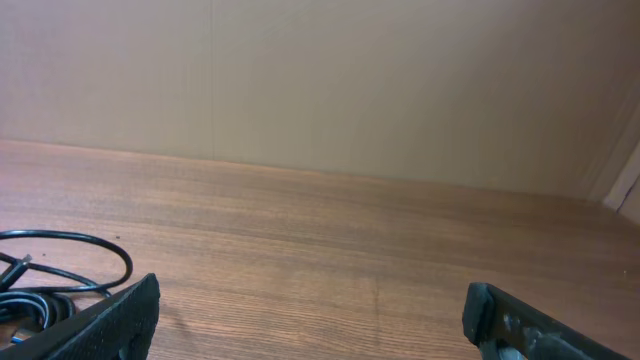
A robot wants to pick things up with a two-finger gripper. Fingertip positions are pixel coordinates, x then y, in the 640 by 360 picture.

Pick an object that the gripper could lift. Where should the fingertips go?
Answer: [[107, 257], [135, 264]]

